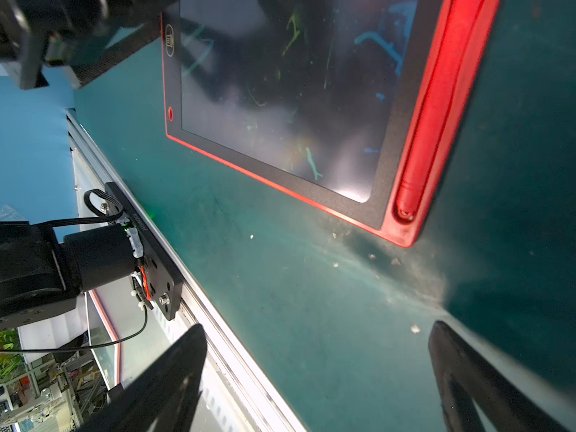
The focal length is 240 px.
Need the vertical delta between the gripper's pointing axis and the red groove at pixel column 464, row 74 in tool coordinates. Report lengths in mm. 88 up
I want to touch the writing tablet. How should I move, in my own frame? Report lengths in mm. 21 to the left, then 78 up, then 86 forward
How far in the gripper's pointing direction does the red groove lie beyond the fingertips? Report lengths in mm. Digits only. 36
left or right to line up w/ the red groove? right
